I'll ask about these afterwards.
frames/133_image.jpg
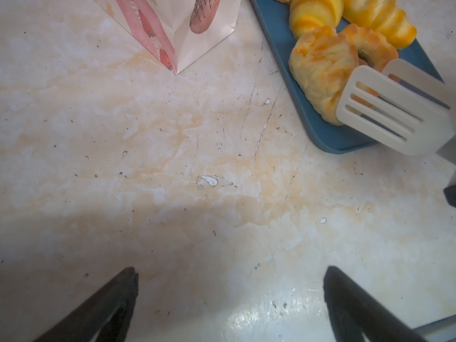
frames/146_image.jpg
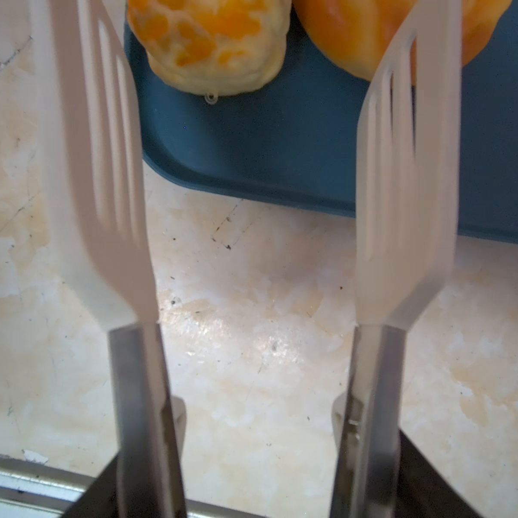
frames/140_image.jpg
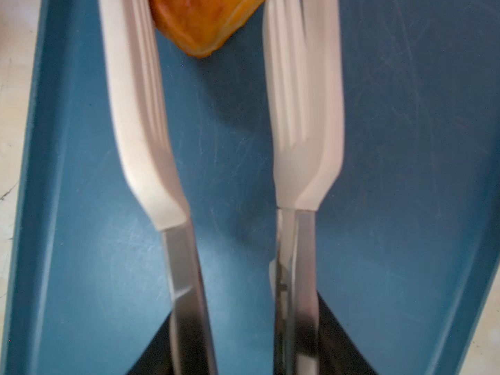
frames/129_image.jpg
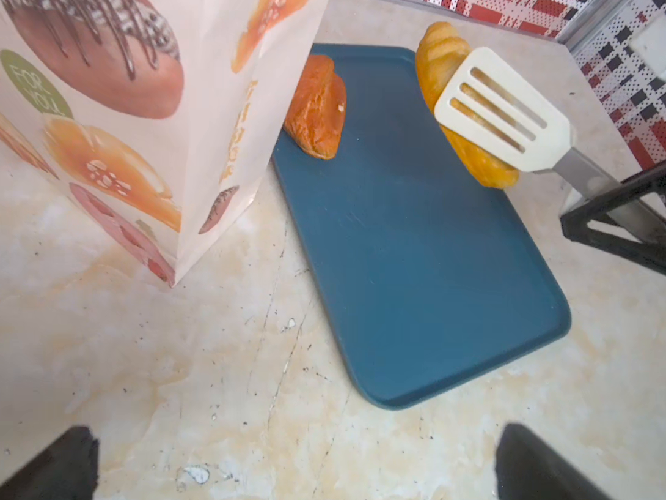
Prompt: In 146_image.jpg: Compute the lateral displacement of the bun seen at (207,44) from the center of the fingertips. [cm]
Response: 1.8 cm to the left.

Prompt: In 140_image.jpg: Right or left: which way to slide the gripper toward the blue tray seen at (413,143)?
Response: Right.

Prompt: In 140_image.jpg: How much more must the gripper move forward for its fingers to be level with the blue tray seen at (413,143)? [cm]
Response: 6.4 cm.

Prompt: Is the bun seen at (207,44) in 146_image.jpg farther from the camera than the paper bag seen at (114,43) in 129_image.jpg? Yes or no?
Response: No.

